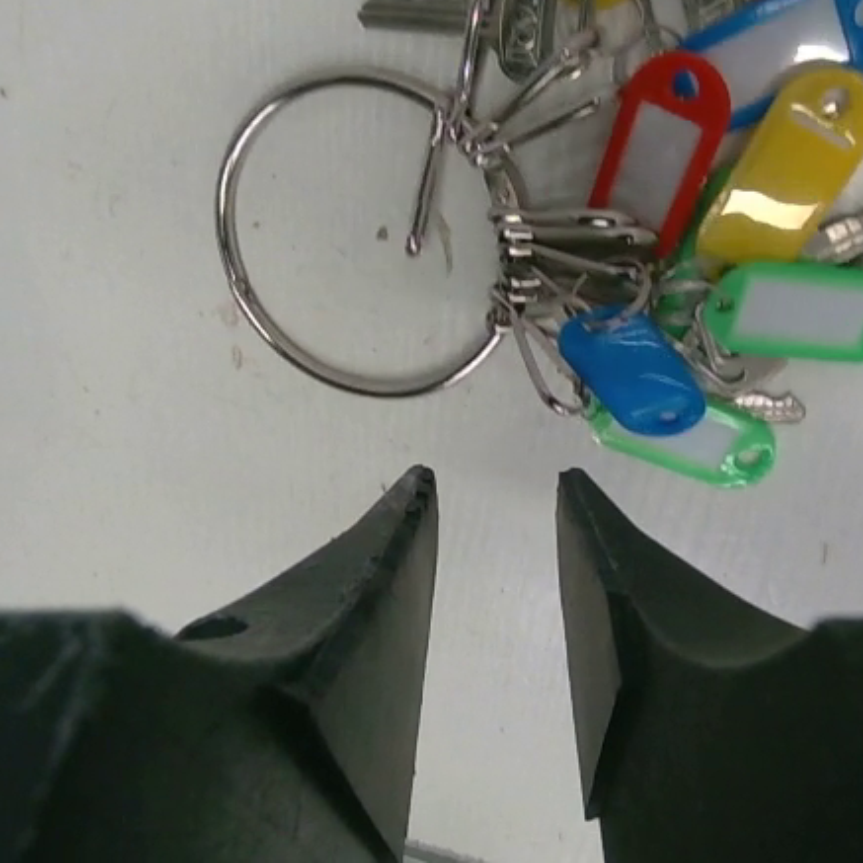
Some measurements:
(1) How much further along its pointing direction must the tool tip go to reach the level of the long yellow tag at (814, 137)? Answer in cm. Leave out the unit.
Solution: 5.8
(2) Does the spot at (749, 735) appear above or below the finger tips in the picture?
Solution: below
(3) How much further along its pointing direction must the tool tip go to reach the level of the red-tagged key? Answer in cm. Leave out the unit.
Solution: 6.2
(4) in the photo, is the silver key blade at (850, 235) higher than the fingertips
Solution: yes
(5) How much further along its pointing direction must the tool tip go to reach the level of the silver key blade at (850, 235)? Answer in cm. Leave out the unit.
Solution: 5.2
